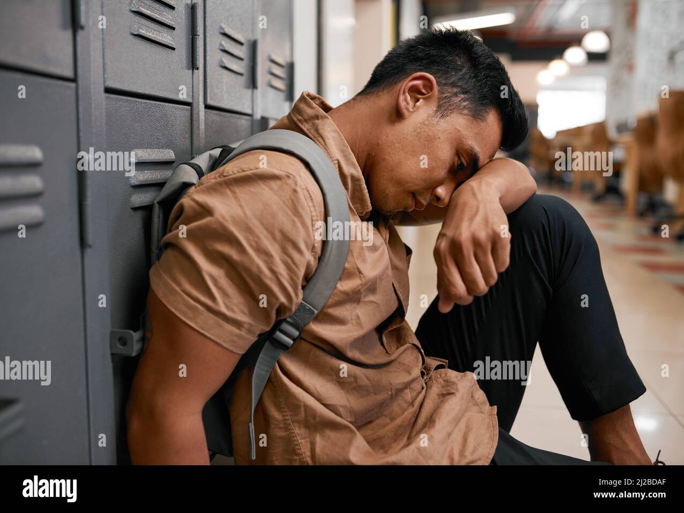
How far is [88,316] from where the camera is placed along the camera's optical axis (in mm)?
749

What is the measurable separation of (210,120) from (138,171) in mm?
323

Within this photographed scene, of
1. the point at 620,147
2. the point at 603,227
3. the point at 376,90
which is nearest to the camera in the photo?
the point at 376,90

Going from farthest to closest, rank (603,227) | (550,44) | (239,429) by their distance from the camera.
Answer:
(550,44) → (603,227) → (239,429)

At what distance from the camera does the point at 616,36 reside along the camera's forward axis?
1039 centimetres

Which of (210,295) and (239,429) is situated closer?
(210,295)

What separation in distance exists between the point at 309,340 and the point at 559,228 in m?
0.50

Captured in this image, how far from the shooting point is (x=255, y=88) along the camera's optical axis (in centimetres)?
141

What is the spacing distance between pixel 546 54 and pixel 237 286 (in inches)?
617

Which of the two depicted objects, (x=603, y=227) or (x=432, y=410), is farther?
(x=603, y=227)

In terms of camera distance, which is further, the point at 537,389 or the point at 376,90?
the point at 537,389

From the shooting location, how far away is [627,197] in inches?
264

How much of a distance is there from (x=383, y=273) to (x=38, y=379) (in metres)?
0.45

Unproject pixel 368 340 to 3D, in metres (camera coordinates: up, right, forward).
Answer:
(-0.12, 0.04, 0.88)

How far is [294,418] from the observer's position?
776 mm

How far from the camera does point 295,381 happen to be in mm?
788

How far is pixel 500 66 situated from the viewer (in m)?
0.97

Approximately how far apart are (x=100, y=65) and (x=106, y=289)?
11.0 inches

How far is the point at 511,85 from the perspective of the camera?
99 cm

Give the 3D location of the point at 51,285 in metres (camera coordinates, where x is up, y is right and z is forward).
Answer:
(-0.03, -0.32, 0.67)

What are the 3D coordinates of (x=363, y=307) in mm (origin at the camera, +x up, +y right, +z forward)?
(-70, 30, 831)

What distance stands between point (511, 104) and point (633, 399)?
54cm
